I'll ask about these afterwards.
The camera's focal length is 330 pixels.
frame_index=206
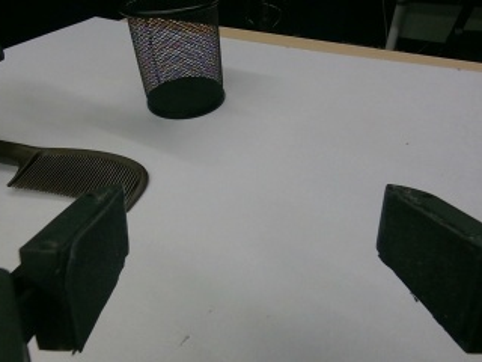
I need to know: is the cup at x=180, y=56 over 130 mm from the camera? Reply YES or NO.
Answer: YES
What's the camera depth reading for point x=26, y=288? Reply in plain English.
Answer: The camera is separated from point x=26, y=288 by 60 mm.
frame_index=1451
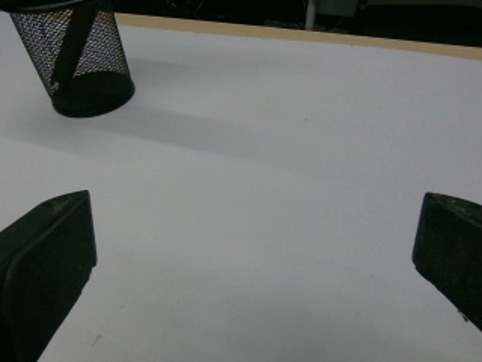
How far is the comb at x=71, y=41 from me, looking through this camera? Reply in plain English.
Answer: The camera depth at the comb at x=71, y=41 is 256 mm.
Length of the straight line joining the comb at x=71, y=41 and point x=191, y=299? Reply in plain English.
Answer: distance from the comb at x=71, y=41 to point x=191, y=299 is roughly 223 mm
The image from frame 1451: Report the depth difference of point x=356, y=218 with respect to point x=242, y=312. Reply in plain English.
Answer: Compared with point x=242, y=312, point x=356, y=218 is farther from the lens by 43 mm.
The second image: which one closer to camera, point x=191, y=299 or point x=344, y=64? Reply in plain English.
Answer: Checking point x=191, y=299 against point x=344, y=64, the one with less depth is point x=191, y=299.
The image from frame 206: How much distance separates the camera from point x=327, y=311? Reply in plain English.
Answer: From where the picture was taken, point x=327, y=311 is about 172 mm away.
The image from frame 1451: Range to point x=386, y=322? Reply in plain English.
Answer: Measured from the camera, point x=386, y=322 is 168 mm away.
